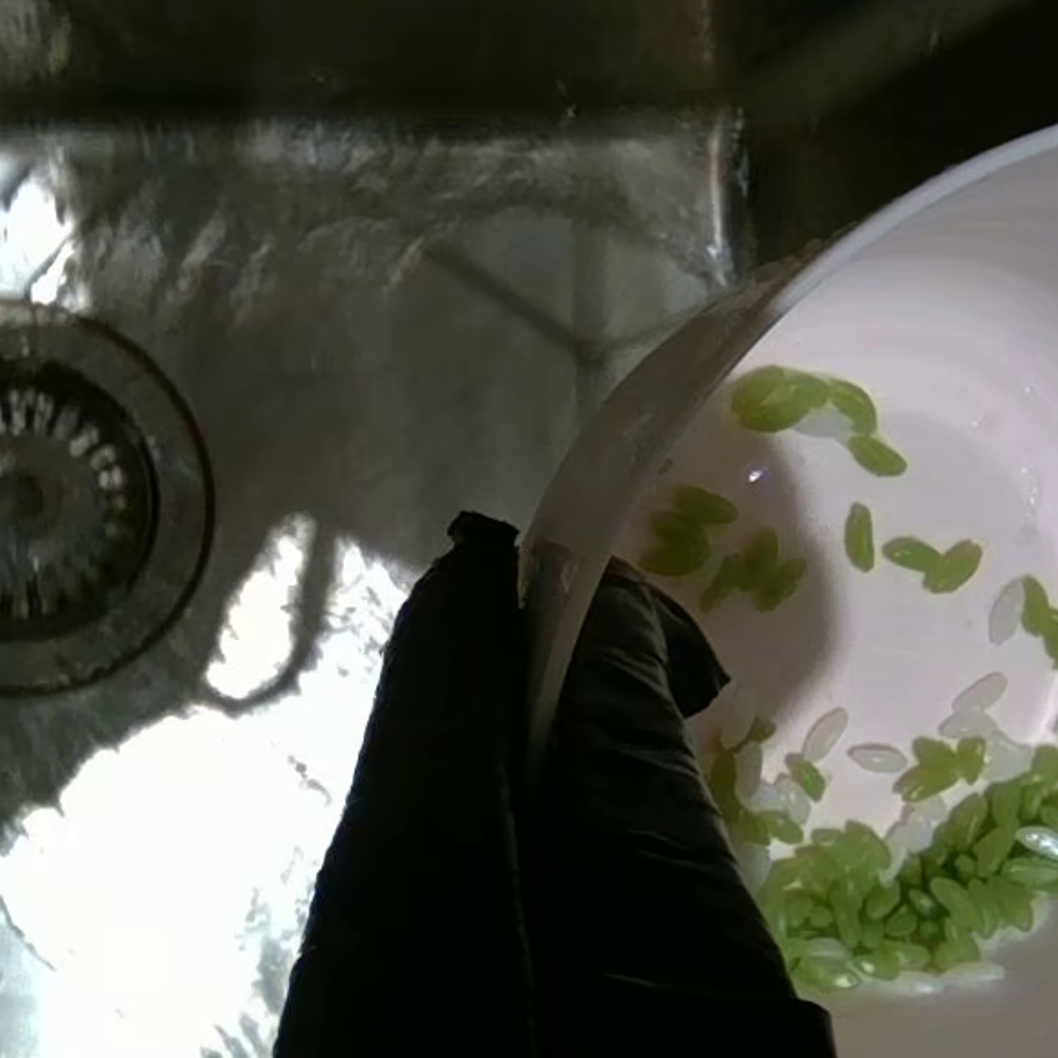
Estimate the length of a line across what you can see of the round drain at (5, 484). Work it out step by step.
Real size: about 11.4 cm
Opposite edges: (5, 300), (5, 689)
Size in the image = 689 - 300 = 389 px
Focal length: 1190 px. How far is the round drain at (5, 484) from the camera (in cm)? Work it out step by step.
Depth = focal length * real size / size in the image = 1190 * 11.4 / 389 = 34.9 cm
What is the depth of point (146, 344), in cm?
34.8
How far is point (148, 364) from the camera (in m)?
0.349
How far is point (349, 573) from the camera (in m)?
0.375
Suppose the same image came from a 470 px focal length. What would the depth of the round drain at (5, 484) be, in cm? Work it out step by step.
Depth = focal length * real size / size in the image = 470 * 11.4 / 389 = 13.8 cm
